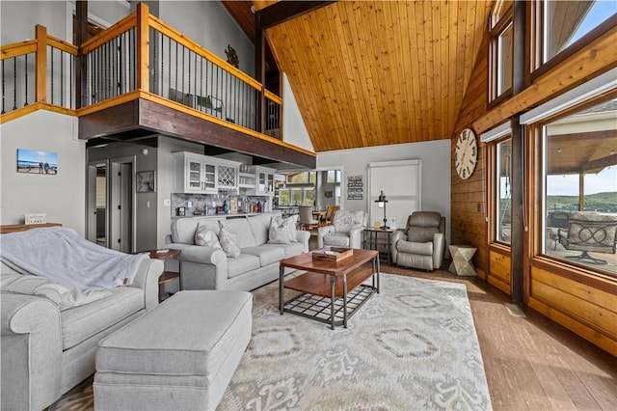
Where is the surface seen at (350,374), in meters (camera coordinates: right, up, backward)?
(0.28, -1.11, -1.79)

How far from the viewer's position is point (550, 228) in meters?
2.87

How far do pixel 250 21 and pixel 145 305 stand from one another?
21.8 ft

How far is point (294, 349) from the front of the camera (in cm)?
208

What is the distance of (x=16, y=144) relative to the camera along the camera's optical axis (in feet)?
9.82

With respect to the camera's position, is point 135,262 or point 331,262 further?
point 331,262

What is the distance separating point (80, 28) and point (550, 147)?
590 cm

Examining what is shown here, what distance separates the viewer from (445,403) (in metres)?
1.54

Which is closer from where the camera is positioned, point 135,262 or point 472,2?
point 135,262

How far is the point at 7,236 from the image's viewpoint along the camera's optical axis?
6.45 feet

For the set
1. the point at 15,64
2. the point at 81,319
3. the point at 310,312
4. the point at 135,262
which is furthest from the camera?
the point at 15,64

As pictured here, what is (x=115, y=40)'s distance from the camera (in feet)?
10.8

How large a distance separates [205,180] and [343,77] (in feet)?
10.6

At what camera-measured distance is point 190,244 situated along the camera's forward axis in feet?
11.1

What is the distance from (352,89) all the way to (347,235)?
287 cm

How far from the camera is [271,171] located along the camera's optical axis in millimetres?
6863

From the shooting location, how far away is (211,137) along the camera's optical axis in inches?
144

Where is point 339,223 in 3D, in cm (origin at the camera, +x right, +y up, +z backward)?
(65, -37, -564)

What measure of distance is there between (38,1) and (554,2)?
263 inches

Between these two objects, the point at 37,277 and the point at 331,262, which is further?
the point at 331,262

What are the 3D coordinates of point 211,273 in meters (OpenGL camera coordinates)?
(-1.04, -0.73, -2.94)

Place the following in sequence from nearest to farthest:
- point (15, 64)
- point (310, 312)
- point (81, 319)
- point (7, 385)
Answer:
point (7, 385) < point (81, 319) < point (310, 312) < point (15, 64)

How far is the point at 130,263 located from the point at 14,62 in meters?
3.44
